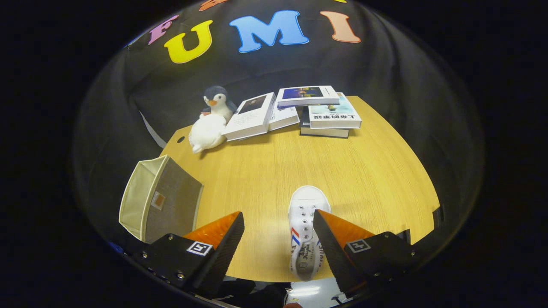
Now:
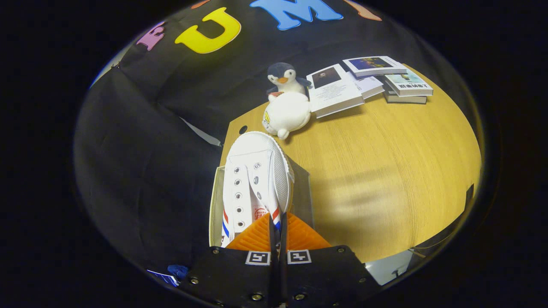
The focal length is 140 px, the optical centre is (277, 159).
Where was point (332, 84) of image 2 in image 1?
[251, 111]
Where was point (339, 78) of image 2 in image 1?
[260, 106]
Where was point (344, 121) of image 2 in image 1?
[248, 147]
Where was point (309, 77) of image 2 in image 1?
[243, 102]
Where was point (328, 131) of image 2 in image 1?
[232, 153]
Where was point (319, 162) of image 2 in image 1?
[213, 179]
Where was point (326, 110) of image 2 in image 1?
[232, 135]
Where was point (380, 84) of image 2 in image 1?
[294, 114]
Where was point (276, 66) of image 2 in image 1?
[211, 89]
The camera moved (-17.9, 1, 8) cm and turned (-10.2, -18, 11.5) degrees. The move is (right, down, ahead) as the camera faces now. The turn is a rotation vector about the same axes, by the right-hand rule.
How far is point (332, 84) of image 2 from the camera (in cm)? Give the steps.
Match in image 1: (251, 111)
Lens distortion: too large to triangulate
Depth ≈ 39.2 cm
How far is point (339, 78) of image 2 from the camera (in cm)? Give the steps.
Match in image 1: (260, 106)
Lens distortion: too large to triangulate
Depth ≈ 38.0 cm
